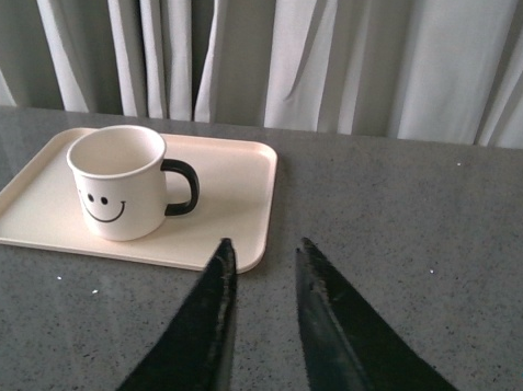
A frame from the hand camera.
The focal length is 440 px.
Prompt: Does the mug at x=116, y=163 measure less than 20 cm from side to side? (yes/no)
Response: Yes.

